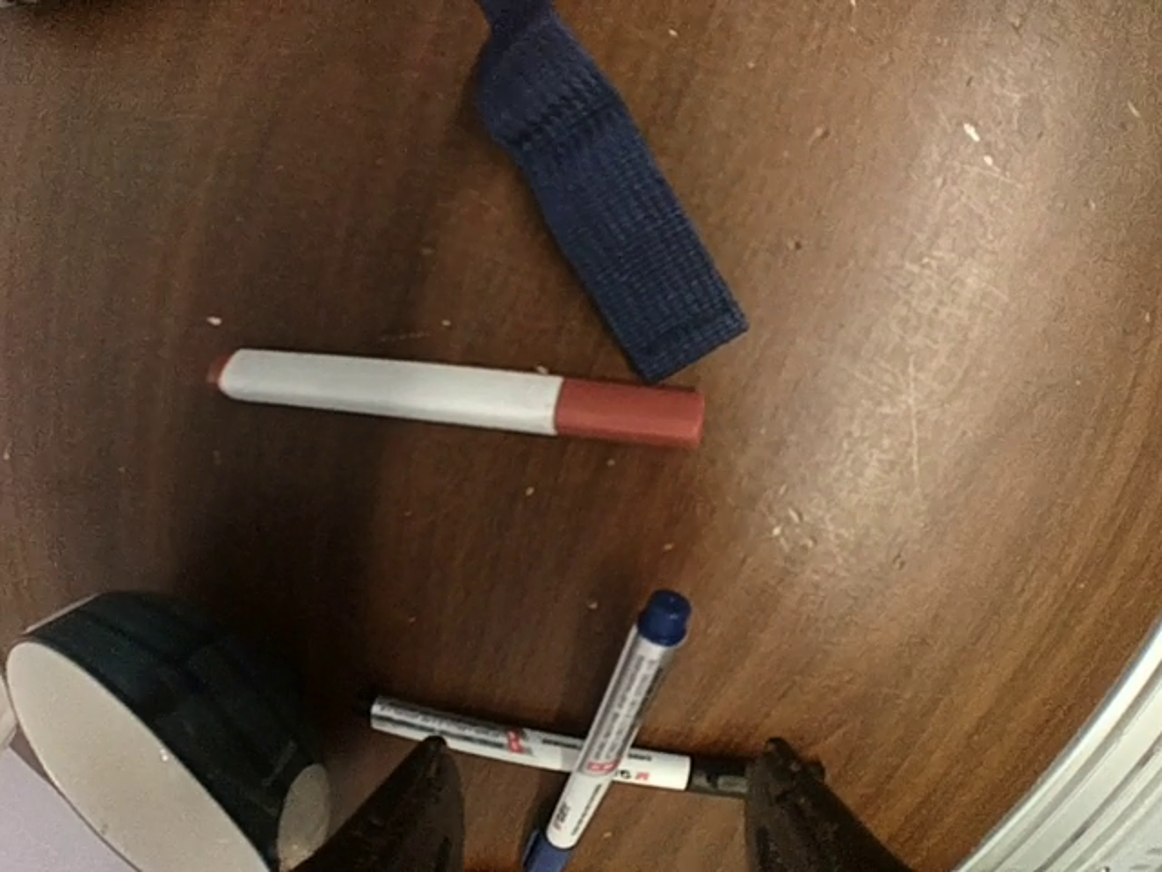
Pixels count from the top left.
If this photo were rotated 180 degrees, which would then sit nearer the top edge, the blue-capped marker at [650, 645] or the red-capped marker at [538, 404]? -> the blue-capped marker
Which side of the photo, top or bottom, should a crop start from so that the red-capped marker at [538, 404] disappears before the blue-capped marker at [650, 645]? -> top
